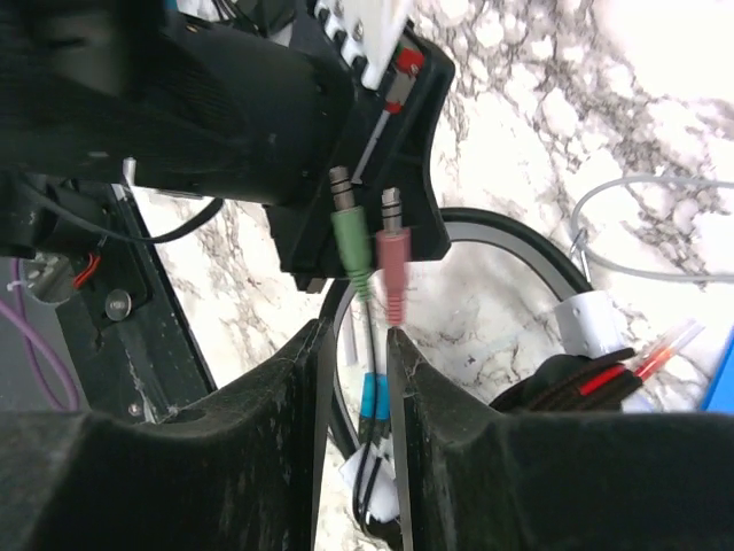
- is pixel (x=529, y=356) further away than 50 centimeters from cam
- nope
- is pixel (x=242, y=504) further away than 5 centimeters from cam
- yep
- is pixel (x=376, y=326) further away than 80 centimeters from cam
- nope
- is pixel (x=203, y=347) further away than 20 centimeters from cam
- yep
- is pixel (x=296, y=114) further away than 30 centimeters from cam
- nope
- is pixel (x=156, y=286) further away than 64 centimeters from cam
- nope
